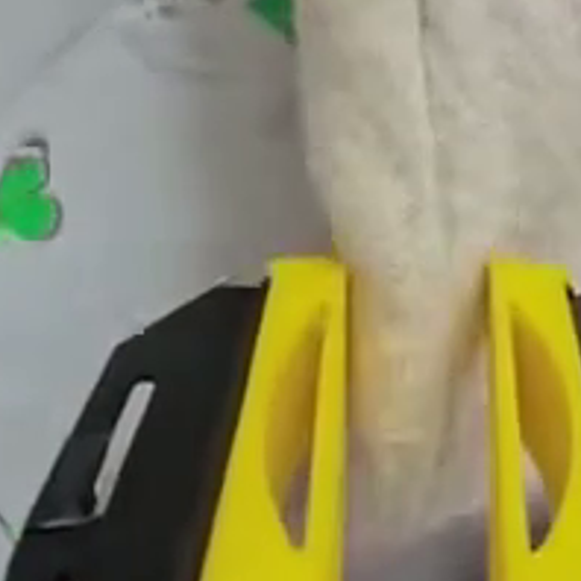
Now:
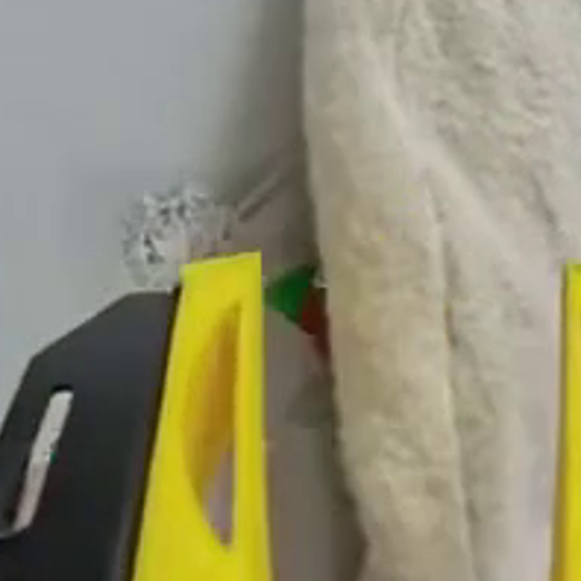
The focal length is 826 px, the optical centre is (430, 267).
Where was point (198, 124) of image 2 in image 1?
out of view
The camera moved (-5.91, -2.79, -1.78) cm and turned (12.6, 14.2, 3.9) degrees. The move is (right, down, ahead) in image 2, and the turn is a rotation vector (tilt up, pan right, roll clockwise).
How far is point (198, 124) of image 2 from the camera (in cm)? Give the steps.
Match in image 1: out of view, so can't triangulate
Estimated depth ≈ 21.9 cm
